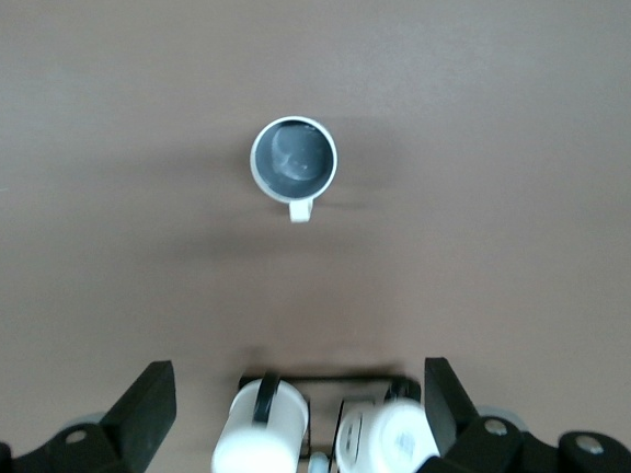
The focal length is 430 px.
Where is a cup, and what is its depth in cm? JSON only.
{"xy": [263, 434], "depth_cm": 42.8}
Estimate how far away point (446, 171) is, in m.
0.496
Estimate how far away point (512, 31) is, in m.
0.455
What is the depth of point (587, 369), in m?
0.552
